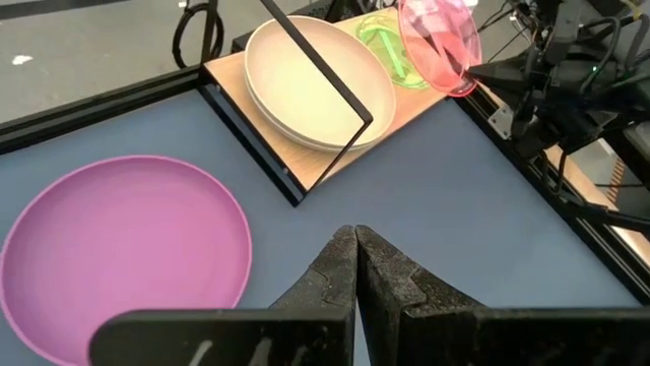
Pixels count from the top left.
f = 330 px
Question: am i right that the point at (433, 158) is further from camera than the purple plate seen at (121, 244)
(1) No (2) Yes
Answer: 2

Question: Assess if the point at (351, 141) is at a larger distance from the camera than the point at (459, 69).
(1) No (2) Yes
Answer: 1

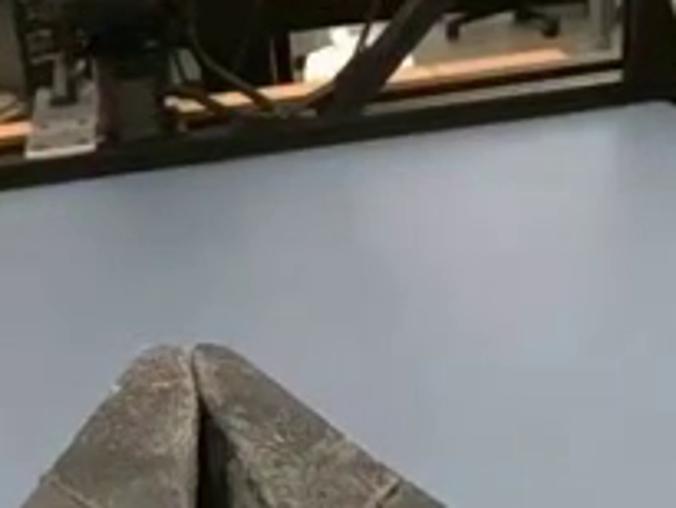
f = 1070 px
Question: am i right that the point at (651, 123) is further from camera than the point at (262, 262)
(1) No (2) Yes
Answer: 2

Question: Assess if the point at (120, 278) is at a larger distance from the camera than the point at (275, 466).
(1) Yes (2) No
Answer: 1

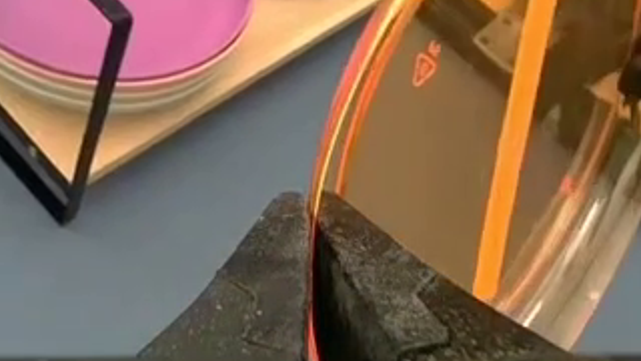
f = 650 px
Question: am i right that the point at (99, 207) is further from camera than the translucent orange round dish seen at (549, 91)
(1) Yes (2) No
Answer: 1

Question: Assess if the point at (75, 201) is at a larger distance from the camera than the point at (249, 263).
(1) No (2) Yes
Answer: 2

